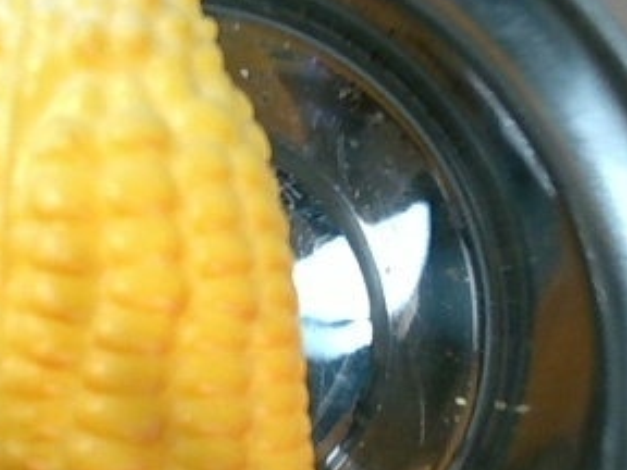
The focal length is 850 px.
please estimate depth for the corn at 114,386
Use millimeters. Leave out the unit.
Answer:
80
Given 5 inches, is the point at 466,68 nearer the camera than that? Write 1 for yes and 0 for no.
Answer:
0
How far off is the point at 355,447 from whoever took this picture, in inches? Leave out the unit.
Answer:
10.7
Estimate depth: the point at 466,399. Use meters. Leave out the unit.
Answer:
0.261
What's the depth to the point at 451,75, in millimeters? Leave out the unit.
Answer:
183
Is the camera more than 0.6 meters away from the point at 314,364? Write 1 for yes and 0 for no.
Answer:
0
